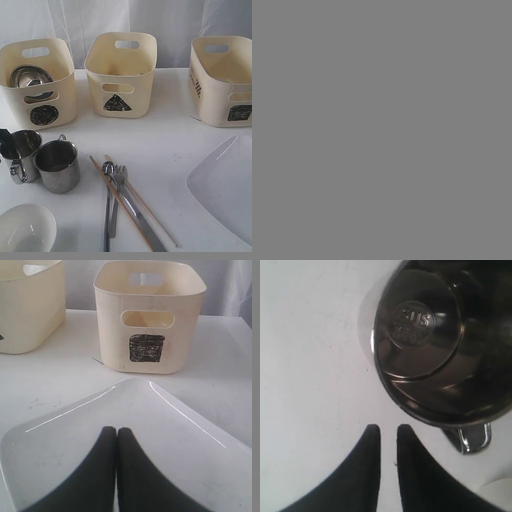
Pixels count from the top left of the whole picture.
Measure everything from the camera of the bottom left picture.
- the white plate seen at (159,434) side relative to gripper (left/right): right
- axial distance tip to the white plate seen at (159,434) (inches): 7.6
